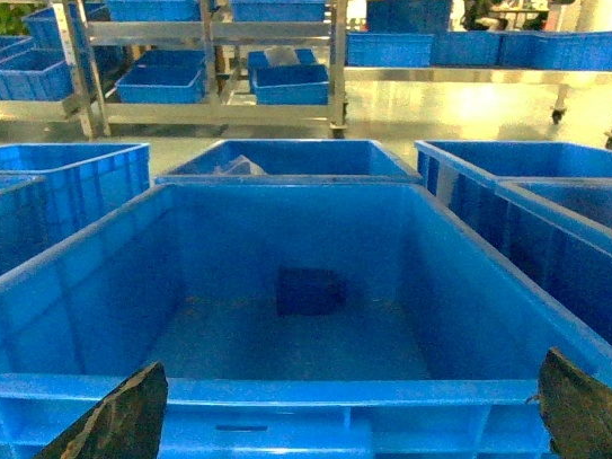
For alignment with the large blue bin at (x=280, y=391), the direction of travel is left.
The approach-axis offset between the TCP and the large blue bin at (x=280, y=391) is 5 cm.
